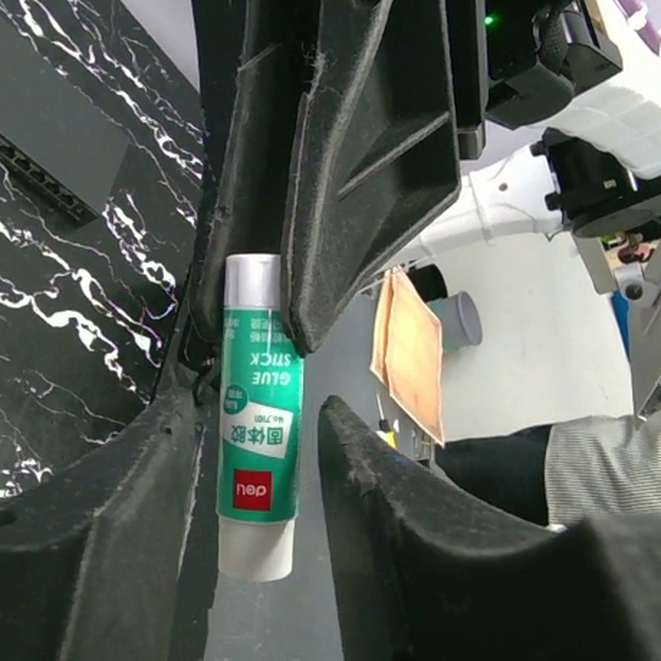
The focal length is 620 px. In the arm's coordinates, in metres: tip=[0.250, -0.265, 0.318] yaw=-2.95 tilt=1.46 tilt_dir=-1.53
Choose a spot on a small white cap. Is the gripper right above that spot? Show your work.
Small white cap: pixel (253, 542)
Going straight down, the gripper lands at: (251, 395)
Gap right in the image ~ 0.004 m
Gap up in the image ~ -0.032 m
Image right, in the arm's axes = (cos(yaw), sin(yaw)) = (cos(-2.95), sin(-2.95)) = (-0.982, -0.190)
Image up, in the arm's axes = (-sin(yaw), cos(yaw)) = (0.190, -0.982)
Move = gap right * image right + gap up * image up = 0.004 * (-0.982, -0.190) + (-0.032) * (0.190, -0.982) = (-0.010, 0.031) m
Goal = tip + move = (0.250, -0.265) + (-0.010, 0.031) = (0.240, -0.234) m
Distance to move = sqrt((-0.010)**2 + 0.031**2) = 0.033 m
Lined up (within 0.02 m)? 0.033 >= 0.02, so no
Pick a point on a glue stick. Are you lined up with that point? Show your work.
Glue stick: pixel (262, 362)
Going straight down, the gripper lands at: (251, 395)
Gap right in the image ~ -0.011 m
Gap up in the image ~ 0.002 m
Image right, in the arm's axes = (cos(yaw), sin(yaw)) = (cos(-2.95), sin(-2.95)) = (-0.982, -0.190)
Image up, in the arm's axes = (-sin(yaw), cos(yaw)) = (0.190, -0.982)
Move = gap right * image right + gap up * image up = -0.011 * (-0.982, -0.190) + 0.002 * (0.190, -0.982) = (0.011, 0.000) m
Goal = tip + move = (0.250, -0.265) + (0.011, 0.000) = (0.261, -0.265) m
Distance to move = sqrt(0.011**2 + 0.000**2) = 0.011 m
Lined up (within 0.02 m)? 0.011 < 0.02, so yes
